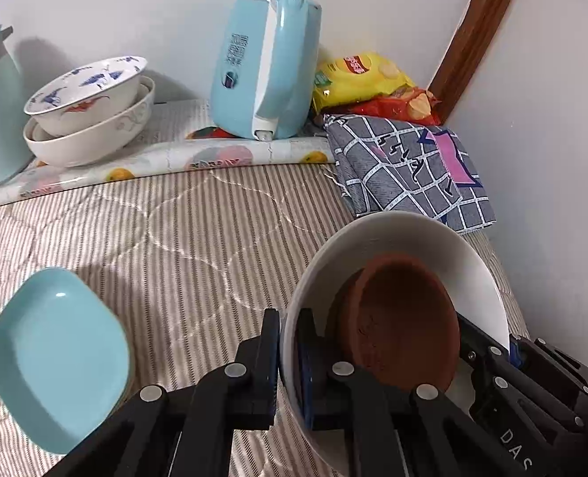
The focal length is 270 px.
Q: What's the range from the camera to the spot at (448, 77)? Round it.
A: Roughly 47 cm.
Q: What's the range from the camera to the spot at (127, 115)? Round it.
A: Roughly 24 cm.
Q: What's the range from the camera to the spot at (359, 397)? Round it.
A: Roughly 7 cm.
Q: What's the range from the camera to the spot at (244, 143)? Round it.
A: Roughly 32 cm.
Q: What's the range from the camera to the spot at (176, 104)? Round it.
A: Roughly 39 cm.
